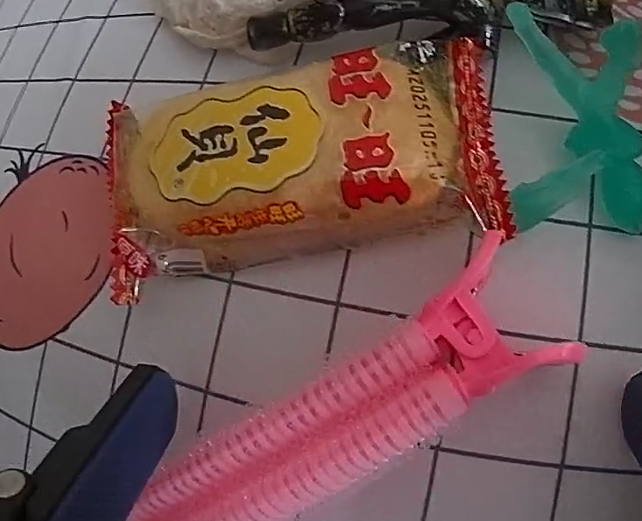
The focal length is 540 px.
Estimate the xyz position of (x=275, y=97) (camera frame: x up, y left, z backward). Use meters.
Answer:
(0.037, 0.011, -0.119)

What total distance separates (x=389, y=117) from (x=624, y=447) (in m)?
0.093

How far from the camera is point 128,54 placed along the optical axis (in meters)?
0.176

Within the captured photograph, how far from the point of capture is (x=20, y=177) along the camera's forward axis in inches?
6.64

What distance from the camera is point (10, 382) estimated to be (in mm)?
149

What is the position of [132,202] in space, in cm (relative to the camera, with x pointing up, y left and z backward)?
(1.3, 4.6, -12.6)

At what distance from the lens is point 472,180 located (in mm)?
112

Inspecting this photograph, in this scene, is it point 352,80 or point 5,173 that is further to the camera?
point 5,173

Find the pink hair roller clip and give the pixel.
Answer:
(328, 440)

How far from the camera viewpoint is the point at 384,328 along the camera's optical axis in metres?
0.128

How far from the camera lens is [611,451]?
106mm

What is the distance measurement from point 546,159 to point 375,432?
3.16 inches

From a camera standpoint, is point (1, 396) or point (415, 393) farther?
point (1, 396)

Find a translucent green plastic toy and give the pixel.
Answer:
[596, 129]

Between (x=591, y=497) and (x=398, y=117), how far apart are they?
0.097m

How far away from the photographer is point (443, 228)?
129mm

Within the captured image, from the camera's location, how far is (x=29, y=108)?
178mm

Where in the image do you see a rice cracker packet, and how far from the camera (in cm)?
[297, 169], 11.5 cm

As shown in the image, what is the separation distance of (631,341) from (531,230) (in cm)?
3.7
